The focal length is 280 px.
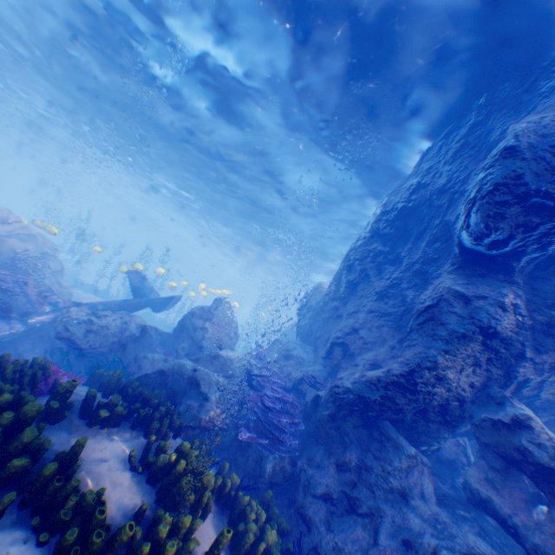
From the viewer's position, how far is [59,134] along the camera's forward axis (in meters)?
26.8

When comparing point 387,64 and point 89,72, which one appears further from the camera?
point 89,72

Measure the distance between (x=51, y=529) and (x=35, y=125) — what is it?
1445 inches

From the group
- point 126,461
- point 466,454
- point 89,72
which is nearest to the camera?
point 126,461

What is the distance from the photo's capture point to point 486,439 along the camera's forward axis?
17.4ft

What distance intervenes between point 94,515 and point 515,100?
36.9 ft

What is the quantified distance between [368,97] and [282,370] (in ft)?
34.6

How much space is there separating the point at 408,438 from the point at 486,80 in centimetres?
920

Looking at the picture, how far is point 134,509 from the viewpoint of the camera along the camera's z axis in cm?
400

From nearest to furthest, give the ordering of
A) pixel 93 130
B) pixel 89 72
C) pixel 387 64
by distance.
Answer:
pixel 387 64 < pixel 89 72 < pixel 93 130

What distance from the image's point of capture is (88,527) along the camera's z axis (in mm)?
3199

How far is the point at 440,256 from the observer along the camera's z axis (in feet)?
25.8

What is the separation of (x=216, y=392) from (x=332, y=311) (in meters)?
6.19

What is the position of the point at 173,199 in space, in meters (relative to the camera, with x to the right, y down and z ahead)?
(-10.98, -8.31, 29.39)

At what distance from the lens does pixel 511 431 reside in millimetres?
4984

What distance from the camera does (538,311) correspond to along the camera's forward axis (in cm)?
588

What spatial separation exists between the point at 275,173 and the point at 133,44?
815 cm

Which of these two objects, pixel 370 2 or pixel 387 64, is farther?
pixel 387 64

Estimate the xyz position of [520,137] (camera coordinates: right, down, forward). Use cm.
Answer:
(452, -260, 516)

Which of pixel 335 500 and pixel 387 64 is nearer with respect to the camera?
pixel 335 500

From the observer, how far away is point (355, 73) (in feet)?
28.0

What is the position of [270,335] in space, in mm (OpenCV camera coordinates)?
(-1166, 9124, 43906)

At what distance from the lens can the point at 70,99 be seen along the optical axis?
18.8 metres
